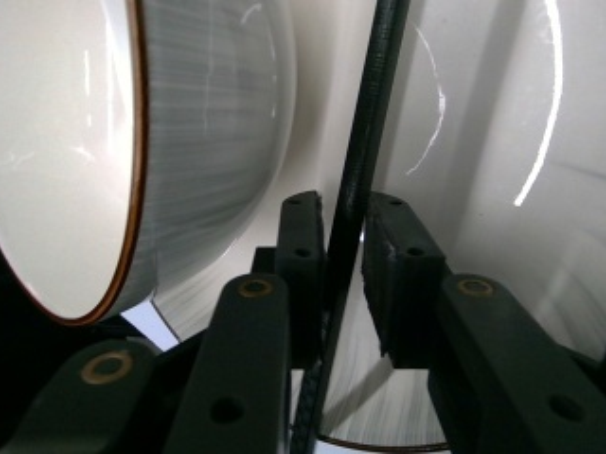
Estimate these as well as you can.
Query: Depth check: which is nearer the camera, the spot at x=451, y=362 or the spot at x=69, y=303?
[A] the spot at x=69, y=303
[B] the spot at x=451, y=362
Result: [B] the spot at x=451, y=362
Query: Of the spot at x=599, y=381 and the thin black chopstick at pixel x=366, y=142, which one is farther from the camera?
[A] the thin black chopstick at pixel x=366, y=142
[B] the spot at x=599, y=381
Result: [A] the thin black chopstick at pixel x=366, y=142
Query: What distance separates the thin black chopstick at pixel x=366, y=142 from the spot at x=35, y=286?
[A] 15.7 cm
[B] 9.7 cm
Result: [B] 9.7 cm
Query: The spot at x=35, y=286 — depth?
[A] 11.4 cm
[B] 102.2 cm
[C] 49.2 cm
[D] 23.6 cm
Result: [A] 11.4 cm
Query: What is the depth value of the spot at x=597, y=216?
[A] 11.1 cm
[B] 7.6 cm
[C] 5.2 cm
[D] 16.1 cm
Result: [B] 7.6 cm
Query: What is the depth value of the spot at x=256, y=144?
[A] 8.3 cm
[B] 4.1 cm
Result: [A] 8.3 cm
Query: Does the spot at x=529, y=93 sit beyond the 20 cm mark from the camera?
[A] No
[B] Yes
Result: [A] No
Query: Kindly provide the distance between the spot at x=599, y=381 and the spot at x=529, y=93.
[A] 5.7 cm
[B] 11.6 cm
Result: [A] 5.7 cm
